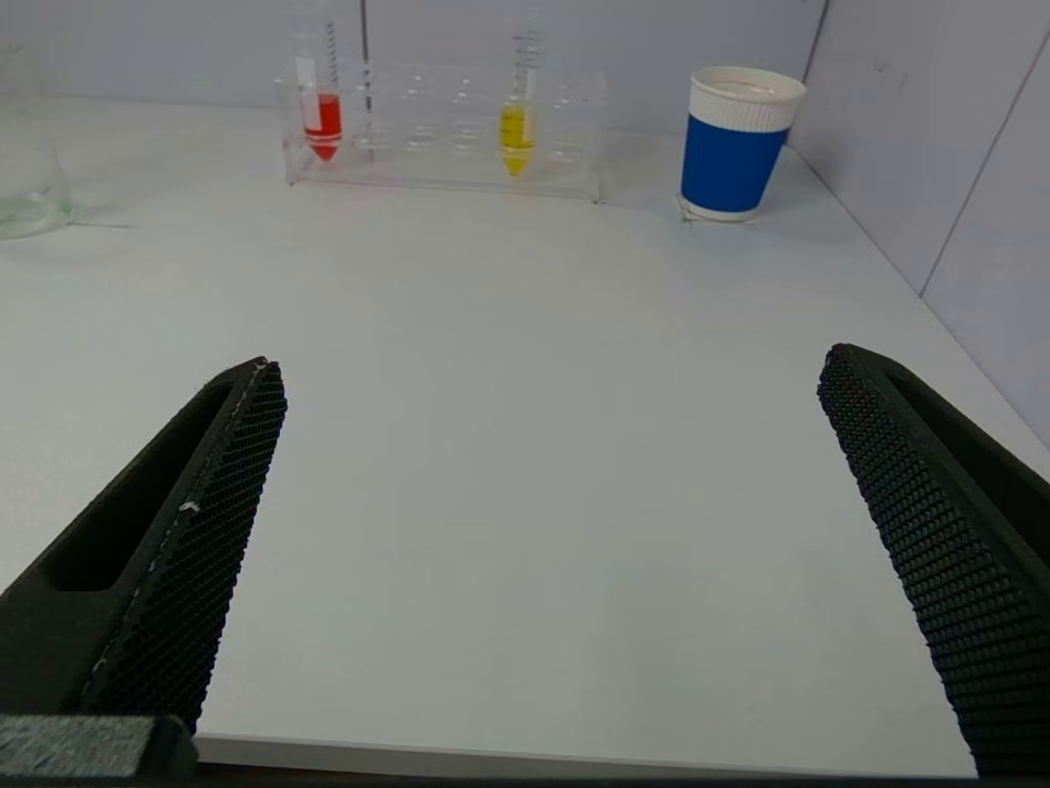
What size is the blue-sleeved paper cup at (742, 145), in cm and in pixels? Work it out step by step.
True span ≈ 10.8 cm
Edges: (735, 220), (750, 69)
Apparent span = √((750 - 735)² + (220 - 69)²) = 152 px
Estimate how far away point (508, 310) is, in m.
0.40
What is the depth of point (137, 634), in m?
0.07
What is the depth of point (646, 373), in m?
0.36
